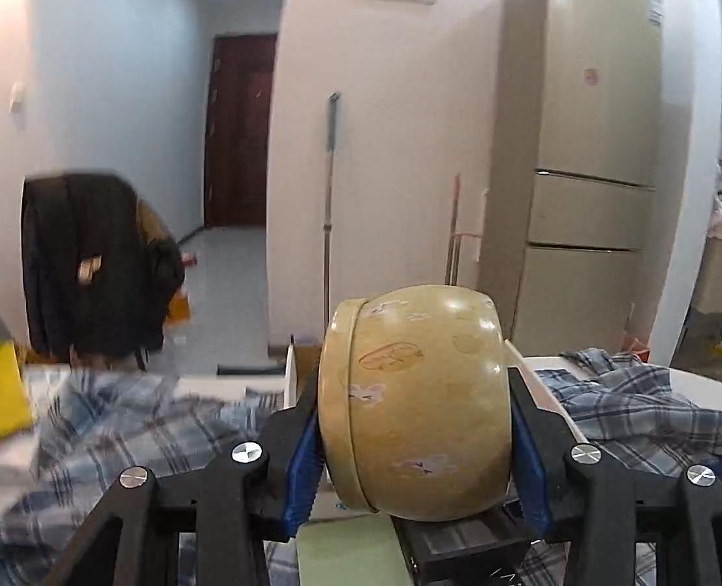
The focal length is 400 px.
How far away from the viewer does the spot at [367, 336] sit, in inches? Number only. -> 3.8
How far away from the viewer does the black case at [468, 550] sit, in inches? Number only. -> 7.8
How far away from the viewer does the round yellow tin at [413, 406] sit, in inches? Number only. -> 3.4
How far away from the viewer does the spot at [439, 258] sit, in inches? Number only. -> 67.8
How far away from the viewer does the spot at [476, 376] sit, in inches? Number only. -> 3.4
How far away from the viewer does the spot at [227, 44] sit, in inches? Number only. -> 138.1
